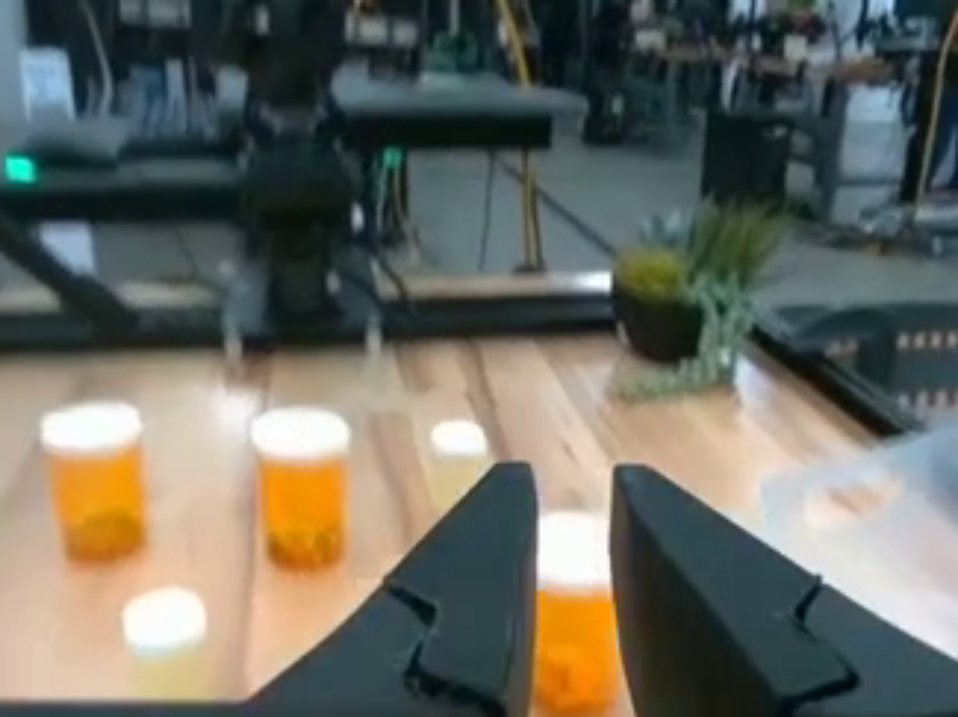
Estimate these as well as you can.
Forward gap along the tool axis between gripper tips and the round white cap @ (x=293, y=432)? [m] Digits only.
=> 0.313
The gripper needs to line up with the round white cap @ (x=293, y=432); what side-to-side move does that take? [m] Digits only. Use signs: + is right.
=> -0.106
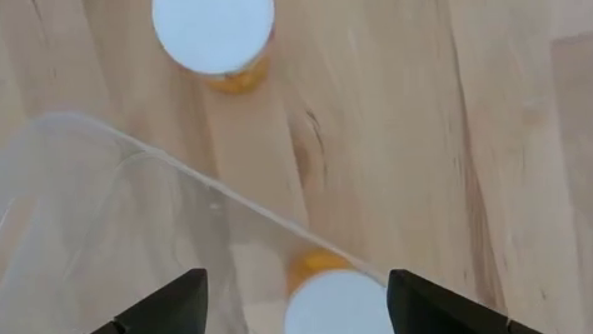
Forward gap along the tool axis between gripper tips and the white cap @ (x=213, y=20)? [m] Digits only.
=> 0.065
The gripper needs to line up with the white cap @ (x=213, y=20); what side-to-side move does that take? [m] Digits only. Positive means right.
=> -0.030
